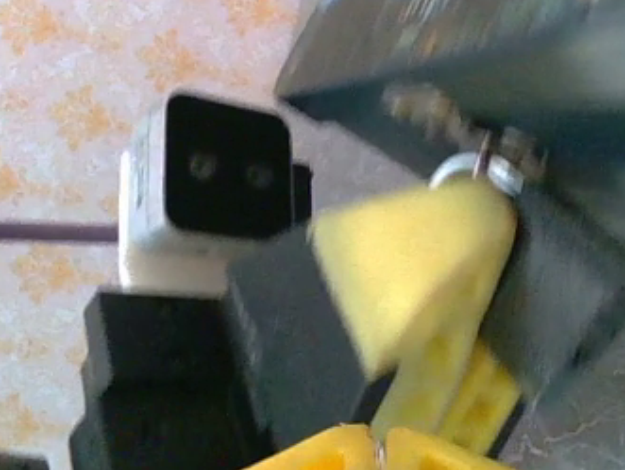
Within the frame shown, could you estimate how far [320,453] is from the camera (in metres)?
0.084

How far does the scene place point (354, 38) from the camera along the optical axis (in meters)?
0.168

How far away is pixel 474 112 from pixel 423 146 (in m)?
0.032

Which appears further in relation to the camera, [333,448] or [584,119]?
[584,119]

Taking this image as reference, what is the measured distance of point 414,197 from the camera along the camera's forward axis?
138 millimetres

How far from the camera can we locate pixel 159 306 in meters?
0.178

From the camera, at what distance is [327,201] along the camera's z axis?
47.7 cm

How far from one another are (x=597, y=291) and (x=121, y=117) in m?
0.628

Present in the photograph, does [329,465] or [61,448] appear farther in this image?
[61,448]

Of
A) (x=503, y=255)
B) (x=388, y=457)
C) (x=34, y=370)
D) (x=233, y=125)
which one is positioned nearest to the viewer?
(x=388, y=457)

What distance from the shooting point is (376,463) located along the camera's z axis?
3.21 inches

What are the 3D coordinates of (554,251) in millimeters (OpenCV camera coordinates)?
(42, 3, 126)

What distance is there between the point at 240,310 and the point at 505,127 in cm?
7.1

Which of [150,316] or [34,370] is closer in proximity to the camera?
[150,316]

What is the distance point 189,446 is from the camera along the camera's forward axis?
0.538ft

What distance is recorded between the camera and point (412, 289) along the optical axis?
0.426 ft

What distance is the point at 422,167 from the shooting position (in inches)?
7.25

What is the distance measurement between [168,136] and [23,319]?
549 mm

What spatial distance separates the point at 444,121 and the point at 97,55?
603 millimetres

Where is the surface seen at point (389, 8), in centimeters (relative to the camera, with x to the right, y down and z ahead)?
(1.7, -4.9, 15.5)

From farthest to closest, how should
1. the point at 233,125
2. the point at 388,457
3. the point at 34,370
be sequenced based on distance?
1. the point at 34,370
2. the point at 233,125
3. the point at 388,457

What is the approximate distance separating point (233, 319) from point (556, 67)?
0.099 meters

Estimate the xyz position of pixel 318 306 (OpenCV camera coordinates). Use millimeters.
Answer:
(1, 13, 142)
